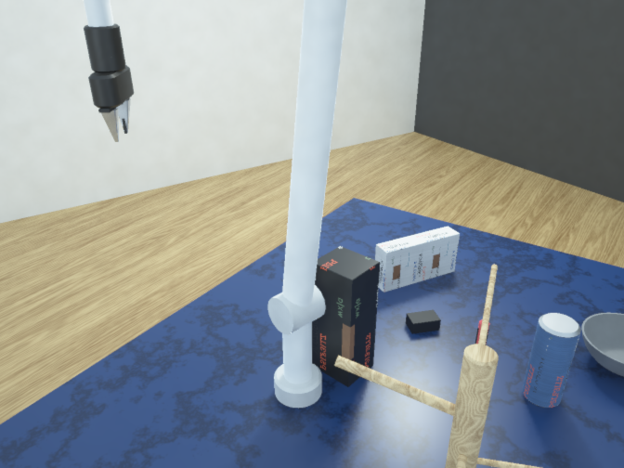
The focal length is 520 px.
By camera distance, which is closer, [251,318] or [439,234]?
[251,318]

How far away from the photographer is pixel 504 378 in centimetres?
81.3

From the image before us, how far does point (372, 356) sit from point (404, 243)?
26.8 centimetres

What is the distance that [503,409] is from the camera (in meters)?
0.757

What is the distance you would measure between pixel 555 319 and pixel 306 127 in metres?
0.443

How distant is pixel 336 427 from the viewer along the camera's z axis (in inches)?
28.62

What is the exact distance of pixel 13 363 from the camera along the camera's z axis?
1811 millimetres

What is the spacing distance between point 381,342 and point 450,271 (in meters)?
0.280

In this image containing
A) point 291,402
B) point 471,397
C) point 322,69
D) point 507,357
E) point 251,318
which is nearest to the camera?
point 471,397

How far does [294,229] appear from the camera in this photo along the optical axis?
62.7cm

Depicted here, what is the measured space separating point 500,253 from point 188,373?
720 millimetres

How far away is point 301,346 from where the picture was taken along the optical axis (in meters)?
0.722

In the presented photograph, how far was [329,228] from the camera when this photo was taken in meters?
1.268

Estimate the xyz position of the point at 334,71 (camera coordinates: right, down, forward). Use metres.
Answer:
(0.023, -0.163, 0.528)

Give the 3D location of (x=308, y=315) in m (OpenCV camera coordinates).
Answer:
(-0.004, 0.108, 0.697)

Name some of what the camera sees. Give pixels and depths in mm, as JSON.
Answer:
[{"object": "block", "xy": [422, 321], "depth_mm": 903}, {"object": "box", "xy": [416, 257], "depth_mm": 1023}, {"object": "can", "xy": [551, 359], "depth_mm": 718}]

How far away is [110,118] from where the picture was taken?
3.032ft
